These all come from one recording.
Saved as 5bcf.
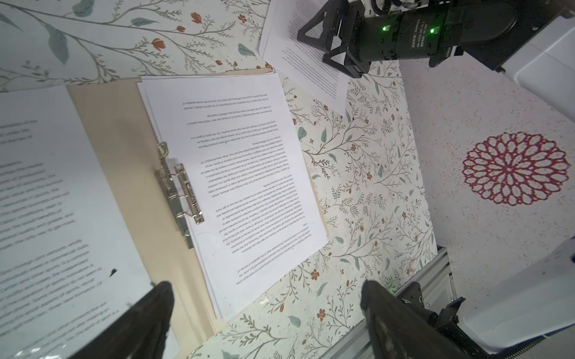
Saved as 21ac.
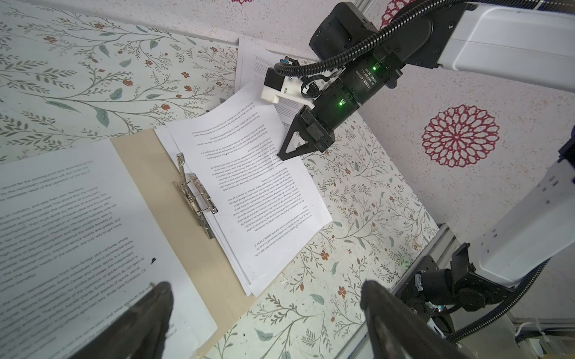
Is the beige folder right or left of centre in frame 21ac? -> left
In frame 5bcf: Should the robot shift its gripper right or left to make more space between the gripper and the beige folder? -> right
